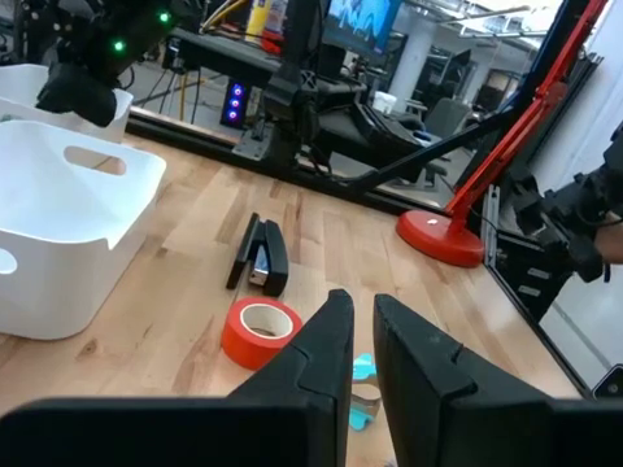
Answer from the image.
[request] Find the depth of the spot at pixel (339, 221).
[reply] Estimated at 0.622 metres.
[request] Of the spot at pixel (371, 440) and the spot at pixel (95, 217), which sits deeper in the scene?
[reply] It would be the spot at pixel (95, 217).
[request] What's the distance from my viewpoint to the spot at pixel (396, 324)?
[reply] Depth: 0.085 metres.
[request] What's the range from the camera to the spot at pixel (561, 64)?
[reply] It's 0.583 metres away.
